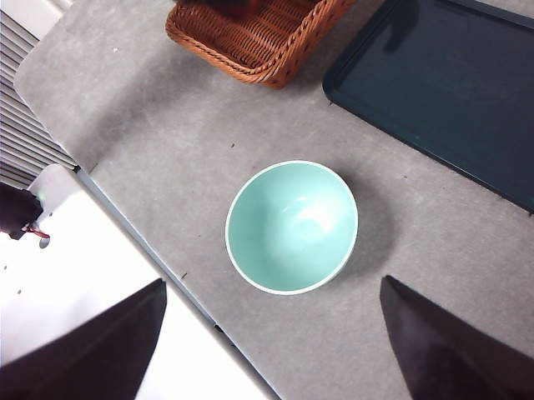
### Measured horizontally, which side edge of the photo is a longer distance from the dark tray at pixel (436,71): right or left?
left

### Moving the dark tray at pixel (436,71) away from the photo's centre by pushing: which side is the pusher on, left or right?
left

